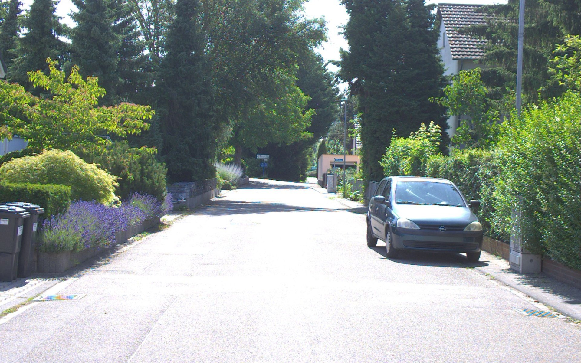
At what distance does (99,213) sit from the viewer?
15.6 metres

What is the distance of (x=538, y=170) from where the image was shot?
1506cm

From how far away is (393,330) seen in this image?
9692mm

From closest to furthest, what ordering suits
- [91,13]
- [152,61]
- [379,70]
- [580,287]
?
[580,287]
[91,13]
[152,61]
[379,70]

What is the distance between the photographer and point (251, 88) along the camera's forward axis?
141ft

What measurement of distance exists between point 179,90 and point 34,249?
1026 inches

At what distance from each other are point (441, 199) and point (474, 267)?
3120 millimetres

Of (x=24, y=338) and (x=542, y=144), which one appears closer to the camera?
(x=24, y=338)

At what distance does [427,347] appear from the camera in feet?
29.5

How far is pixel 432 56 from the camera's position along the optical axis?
42.9 meters

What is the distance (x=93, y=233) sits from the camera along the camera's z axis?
14.5m

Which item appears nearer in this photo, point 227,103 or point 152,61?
point 152,61

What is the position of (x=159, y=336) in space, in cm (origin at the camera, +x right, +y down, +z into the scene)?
(-115, 140, 923)

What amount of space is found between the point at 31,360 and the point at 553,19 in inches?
1154

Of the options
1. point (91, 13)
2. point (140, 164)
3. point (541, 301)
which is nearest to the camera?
point (541, 301)

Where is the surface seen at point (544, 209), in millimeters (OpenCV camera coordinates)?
(3728, 454, 15079)

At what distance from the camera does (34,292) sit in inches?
479

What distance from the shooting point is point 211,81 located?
4008 cm

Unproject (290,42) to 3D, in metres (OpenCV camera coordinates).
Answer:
(0.06, -5.89, 45.28)

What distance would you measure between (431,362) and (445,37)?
37484 mm

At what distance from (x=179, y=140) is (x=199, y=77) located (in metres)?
2.55

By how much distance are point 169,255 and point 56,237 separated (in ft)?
11.4

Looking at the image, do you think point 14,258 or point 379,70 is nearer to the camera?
point 14,258
